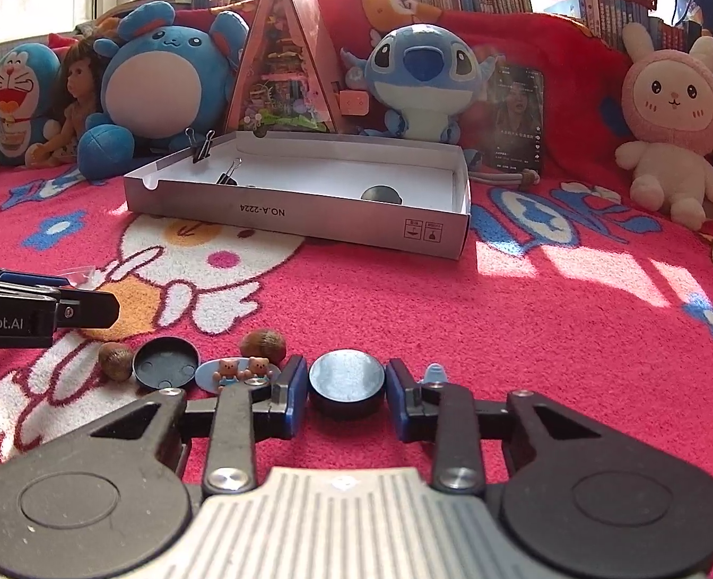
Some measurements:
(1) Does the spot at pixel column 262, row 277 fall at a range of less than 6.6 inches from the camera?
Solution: No.
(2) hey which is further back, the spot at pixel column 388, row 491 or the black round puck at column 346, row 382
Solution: The black round puck at column 346, row 382.
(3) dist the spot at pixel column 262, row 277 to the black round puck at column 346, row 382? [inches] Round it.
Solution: 5 inches.
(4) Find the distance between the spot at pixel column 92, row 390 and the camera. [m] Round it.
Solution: 0.15 metres.
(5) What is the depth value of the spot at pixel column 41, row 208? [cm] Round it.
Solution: 33 centimetres.
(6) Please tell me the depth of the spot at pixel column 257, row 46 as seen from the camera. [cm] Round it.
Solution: 43 centimetres.
